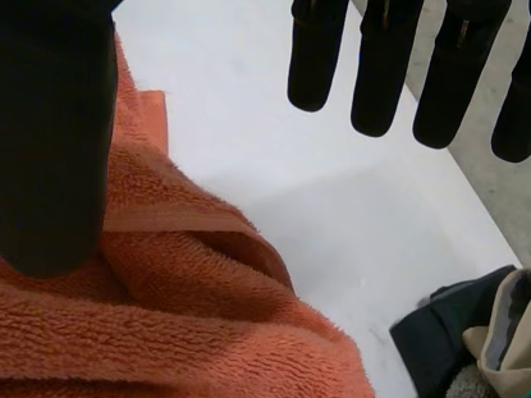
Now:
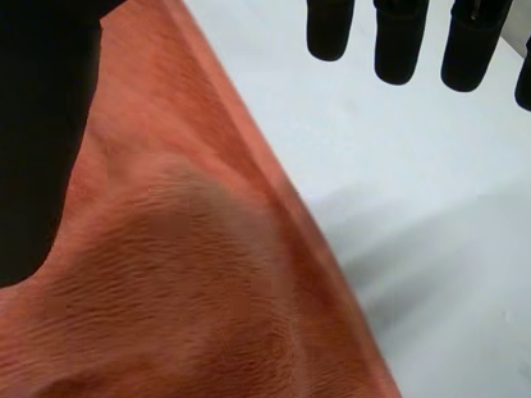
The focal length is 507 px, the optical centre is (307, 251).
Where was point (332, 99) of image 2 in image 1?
[220, 56]
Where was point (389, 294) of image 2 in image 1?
hidden
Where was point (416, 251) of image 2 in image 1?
[290, 216]
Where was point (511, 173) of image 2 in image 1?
[371, 156]
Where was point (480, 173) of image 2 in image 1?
[346, 152]
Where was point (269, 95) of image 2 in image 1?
[158, 39]
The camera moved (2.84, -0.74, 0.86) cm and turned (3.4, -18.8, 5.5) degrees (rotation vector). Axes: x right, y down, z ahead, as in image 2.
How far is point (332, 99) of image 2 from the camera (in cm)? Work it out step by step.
Match in image 1: (220, 56)
Lens distortion: small
Corrected for the turn = (220, 56) rotated by (-3.4, 18.8, -5.5) degrees = (371, 92)
Parallax in x = 371 - 332 = 39 px
Pixels from centre = 371 - 307 = 64 px
Depth = (focal length · move right - pixels from centre · move ahead) / parallax = (507 · 2.84 - 64 · 0.86) / 39 = (1439.88 - 55.04) / 39 = 1384.84 / 39 = 35.5 cm
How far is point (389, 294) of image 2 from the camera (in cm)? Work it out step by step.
Match in image 1: hidden, so can't triangulate
Depth ≈ 28.8 cm
